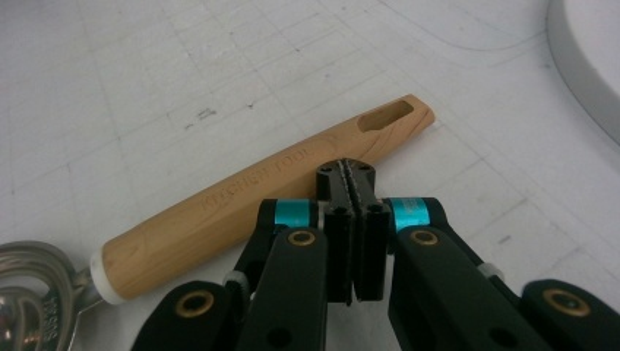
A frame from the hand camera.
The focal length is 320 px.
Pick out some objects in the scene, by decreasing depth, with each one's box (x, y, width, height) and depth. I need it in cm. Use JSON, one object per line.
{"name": "white round object", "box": [547, 0, 73, 143], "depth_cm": 12.3}
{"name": "wooden handle kitchen utensil", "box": [91, 95, 343, 208], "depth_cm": 10.2}

